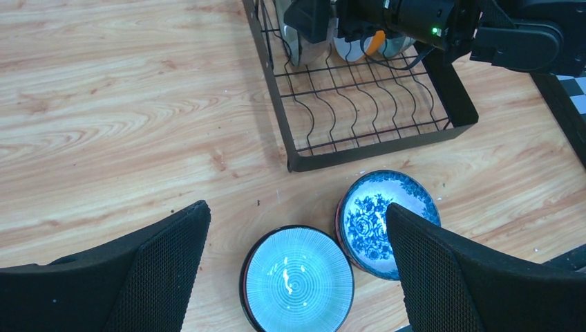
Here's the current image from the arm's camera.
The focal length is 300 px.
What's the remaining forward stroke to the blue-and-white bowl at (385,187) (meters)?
0.135 meters.

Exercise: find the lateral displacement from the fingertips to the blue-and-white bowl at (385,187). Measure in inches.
4.1 inches to the right.

